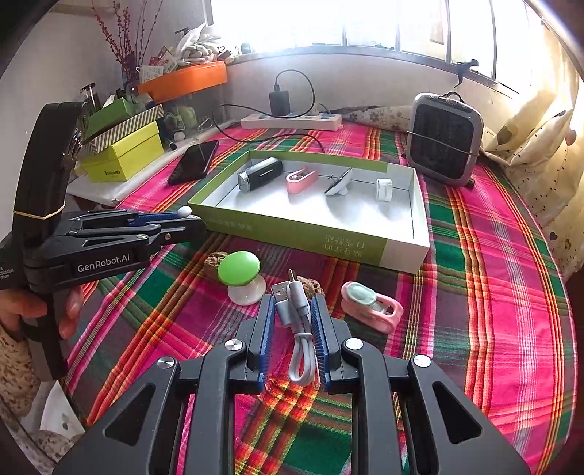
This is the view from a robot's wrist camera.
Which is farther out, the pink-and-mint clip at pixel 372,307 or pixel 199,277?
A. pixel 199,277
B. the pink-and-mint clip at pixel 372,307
A. pixel 199,277
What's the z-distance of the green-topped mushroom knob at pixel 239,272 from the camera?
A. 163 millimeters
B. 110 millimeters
A. 163 millimeters
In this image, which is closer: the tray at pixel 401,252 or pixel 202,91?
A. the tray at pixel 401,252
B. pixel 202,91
A. the tray at pixel 401,252
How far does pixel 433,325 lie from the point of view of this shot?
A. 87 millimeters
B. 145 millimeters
B. 145 millimeters
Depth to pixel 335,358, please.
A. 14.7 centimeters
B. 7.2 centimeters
B. 7.2 centimeters
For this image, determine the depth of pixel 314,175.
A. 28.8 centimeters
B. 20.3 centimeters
A. 28.8 centimeters
